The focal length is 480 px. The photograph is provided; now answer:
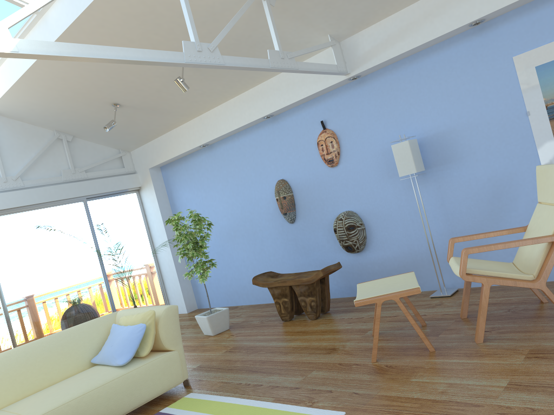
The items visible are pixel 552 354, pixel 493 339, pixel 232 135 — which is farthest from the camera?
pixel 232 135

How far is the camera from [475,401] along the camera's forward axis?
2.36 m

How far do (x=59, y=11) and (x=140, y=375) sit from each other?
3340 mm

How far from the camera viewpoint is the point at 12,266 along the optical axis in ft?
19.1

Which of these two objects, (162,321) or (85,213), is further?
(85,213)

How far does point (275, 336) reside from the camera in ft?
14.8

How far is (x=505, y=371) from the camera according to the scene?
2.59m

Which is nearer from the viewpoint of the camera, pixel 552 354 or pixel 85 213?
pixel 552 354

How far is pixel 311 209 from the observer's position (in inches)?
215

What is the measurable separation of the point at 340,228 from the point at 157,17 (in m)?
2.68

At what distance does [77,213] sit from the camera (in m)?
6.52

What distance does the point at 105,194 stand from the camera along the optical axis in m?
6.83

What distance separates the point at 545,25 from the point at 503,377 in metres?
2.70

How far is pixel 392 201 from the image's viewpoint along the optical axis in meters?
4.77

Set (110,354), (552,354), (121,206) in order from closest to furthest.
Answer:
(552,354) → (110,354) → (121,206)

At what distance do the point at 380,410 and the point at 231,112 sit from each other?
13.2ft

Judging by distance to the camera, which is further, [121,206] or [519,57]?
[121,206]

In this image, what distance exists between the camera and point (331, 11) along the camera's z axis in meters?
4.18

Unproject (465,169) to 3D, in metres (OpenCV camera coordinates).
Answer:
(1.66, -0.34, 4.25)

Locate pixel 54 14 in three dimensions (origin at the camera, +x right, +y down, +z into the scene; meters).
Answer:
(-2.07, -1.81, 4.48)

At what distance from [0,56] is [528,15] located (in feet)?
12.0

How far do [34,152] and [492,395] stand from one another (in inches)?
237

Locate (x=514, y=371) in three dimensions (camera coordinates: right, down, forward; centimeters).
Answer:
(127, 88, 256)
